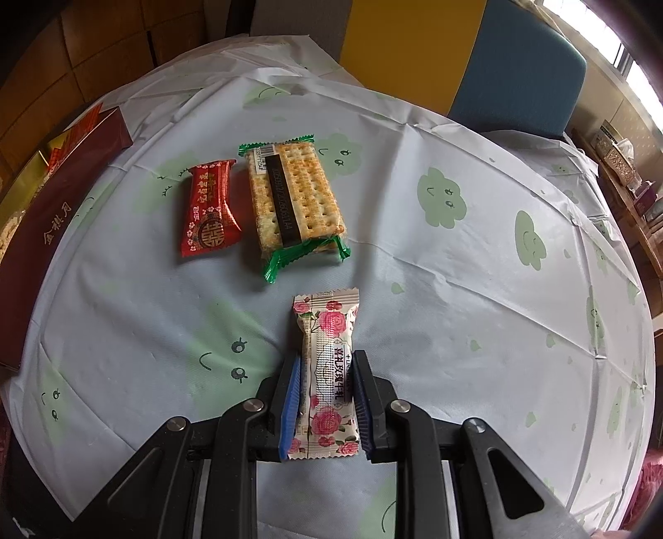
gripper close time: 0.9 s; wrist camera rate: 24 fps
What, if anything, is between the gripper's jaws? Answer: A small wrapped snack with pink roses printed on its packaging is between the jaws.
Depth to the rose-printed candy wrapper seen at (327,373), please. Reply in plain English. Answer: 4.3 inches or so.
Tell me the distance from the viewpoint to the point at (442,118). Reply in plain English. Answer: The depth is 9.2 inches.
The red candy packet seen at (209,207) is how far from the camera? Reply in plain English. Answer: 5.3 inches.
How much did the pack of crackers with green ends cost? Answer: The photo doesn't show what the crackers cost, so I can't tell.
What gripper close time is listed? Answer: 0.9 s
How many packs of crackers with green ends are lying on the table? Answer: There is one pack of crackers with green ends.
